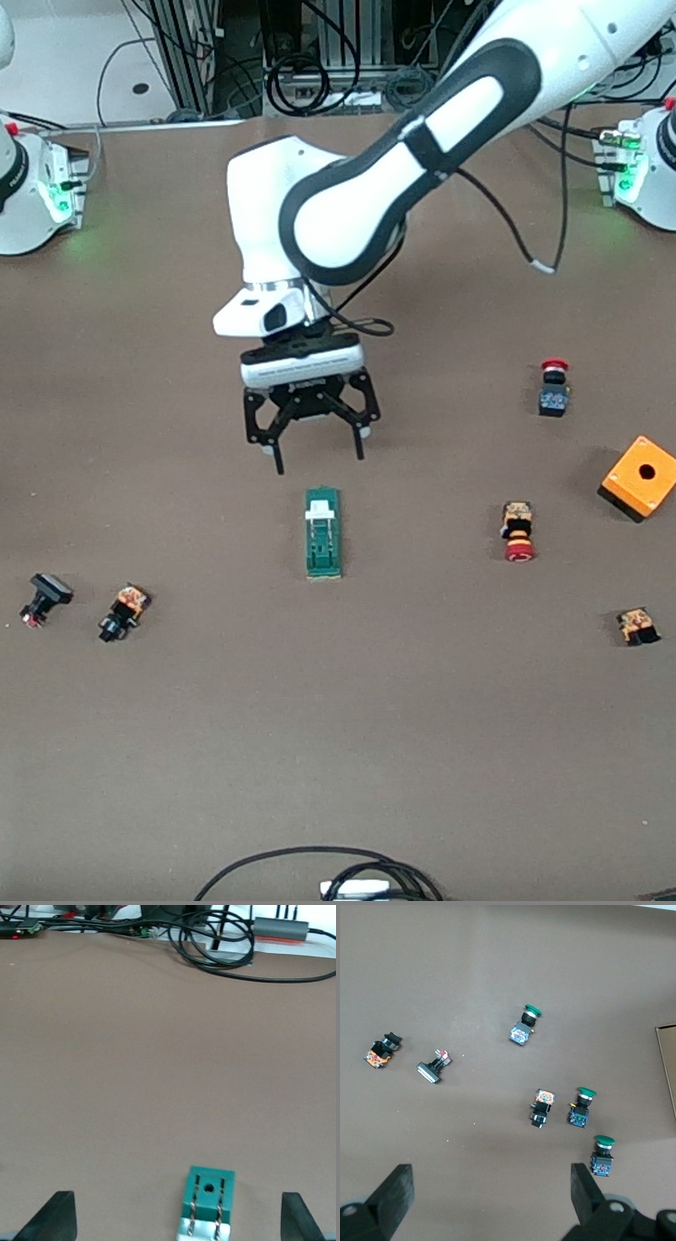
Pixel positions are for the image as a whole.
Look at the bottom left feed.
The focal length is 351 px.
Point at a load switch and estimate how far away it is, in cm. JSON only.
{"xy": [205, 1224], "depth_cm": 29.0}
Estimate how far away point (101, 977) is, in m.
0.542
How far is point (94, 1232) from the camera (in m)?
0.317
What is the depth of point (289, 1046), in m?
0.457
